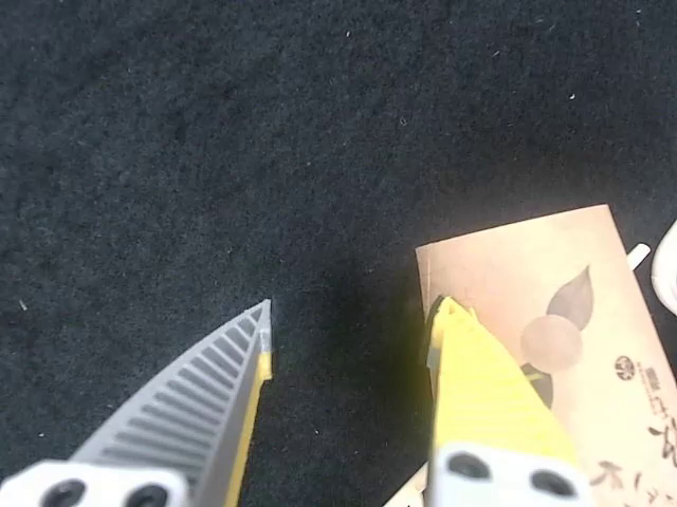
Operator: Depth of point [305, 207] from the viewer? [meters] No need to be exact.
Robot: 0.15
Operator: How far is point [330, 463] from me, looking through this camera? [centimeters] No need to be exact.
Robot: 17
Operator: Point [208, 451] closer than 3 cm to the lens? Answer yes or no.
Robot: No.
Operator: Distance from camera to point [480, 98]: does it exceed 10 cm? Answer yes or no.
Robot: Yes.
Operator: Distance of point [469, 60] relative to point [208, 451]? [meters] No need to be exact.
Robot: 0.13
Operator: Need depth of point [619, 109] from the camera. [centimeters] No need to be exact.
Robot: 16
